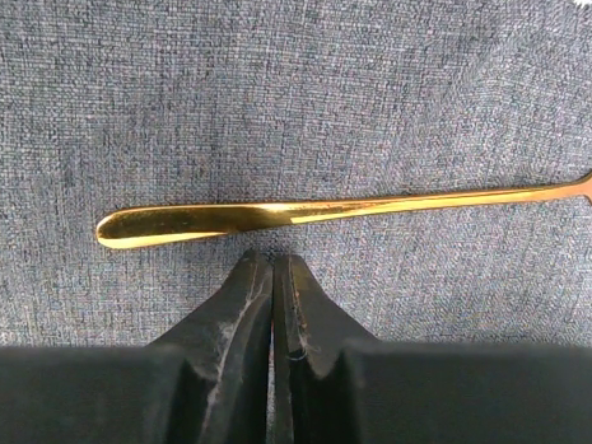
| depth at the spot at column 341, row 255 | 6 inches. |
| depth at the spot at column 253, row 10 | 5 inches. |
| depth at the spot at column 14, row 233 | 5 inches. |
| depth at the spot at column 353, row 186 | 6 inches. |
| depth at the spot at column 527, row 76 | 6 inches. |
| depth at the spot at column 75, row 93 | 5 inches. |
